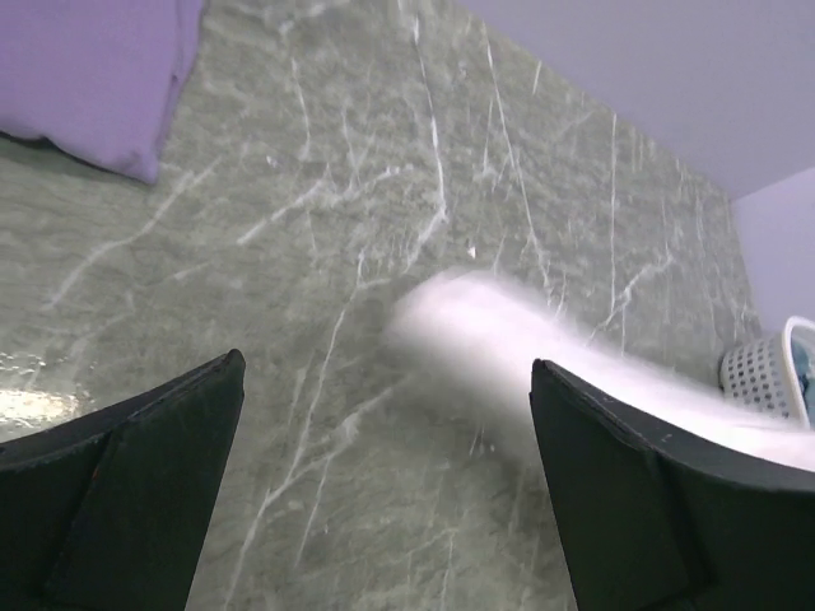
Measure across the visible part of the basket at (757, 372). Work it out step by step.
True size ~ 8.5 cm
Opposite edges: (721, 366), (795, 371)
Size in pixels = sqrt((795 - 721)**2 + (371 - 366)**2) = 74 px
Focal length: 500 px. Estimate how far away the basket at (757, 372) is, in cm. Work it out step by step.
Depth = focal length * true size / size in pixels = 500 * 8.5 / 74 = 57.4 cm
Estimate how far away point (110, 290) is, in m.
0.251
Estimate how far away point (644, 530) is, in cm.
7.8
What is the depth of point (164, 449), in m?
0.101
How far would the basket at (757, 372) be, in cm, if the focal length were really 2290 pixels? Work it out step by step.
Depth = focal length * true size / size in pixels = 2290 * 8.5 / 74 = 263.0 cm
